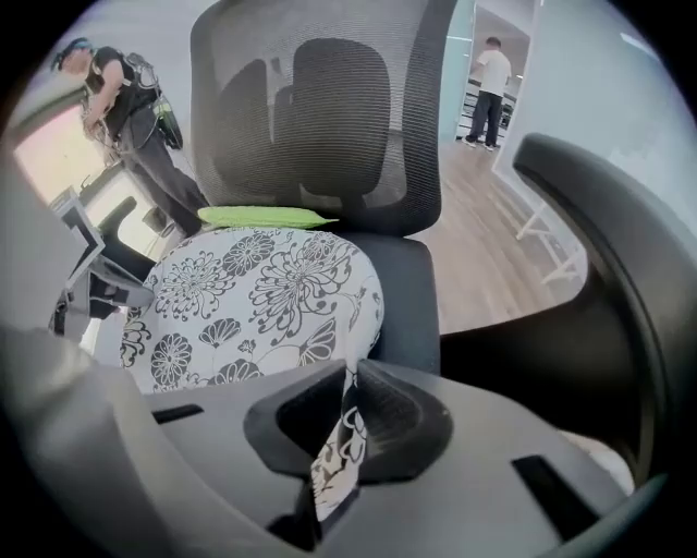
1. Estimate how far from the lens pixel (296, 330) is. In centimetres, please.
16.7 centimetres
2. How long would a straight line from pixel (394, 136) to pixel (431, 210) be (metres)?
0.118 metres
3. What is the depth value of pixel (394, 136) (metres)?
0.165 metres
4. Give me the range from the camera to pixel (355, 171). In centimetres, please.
21.2 centimetres
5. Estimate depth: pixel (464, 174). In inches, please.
45.9 inches
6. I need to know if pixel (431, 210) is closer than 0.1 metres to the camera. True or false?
false
